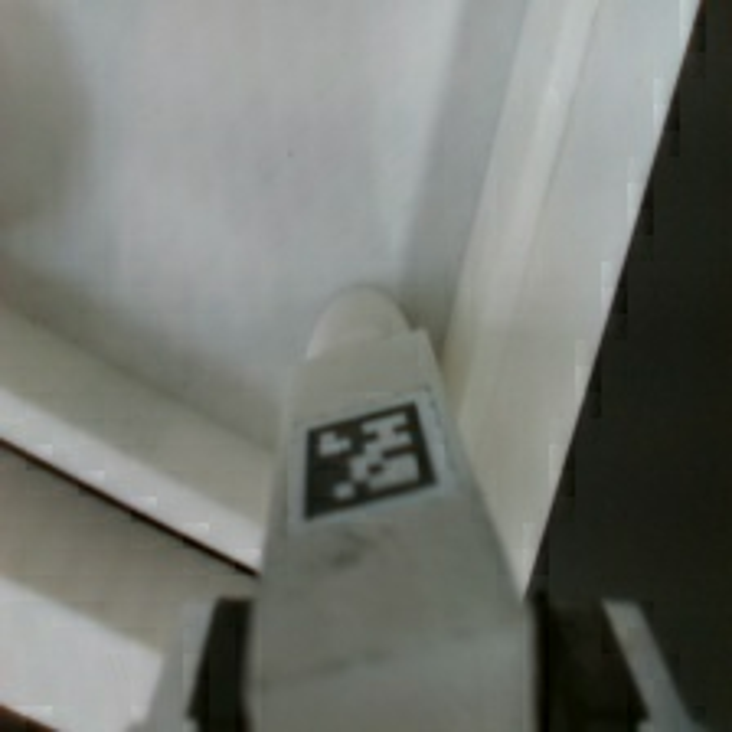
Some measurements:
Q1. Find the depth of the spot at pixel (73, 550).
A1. roughly 13.3 cm

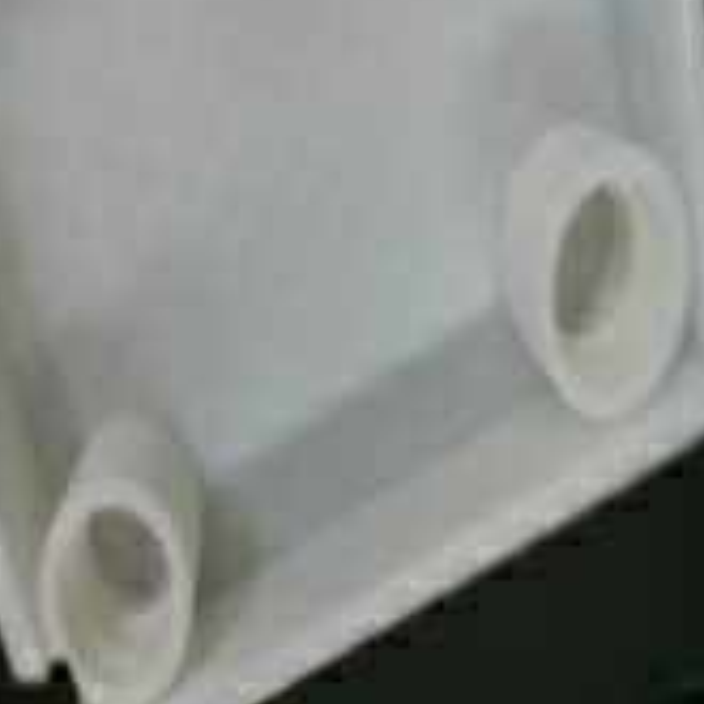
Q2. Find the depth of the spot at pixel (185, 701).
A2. roughly 15.0 cm

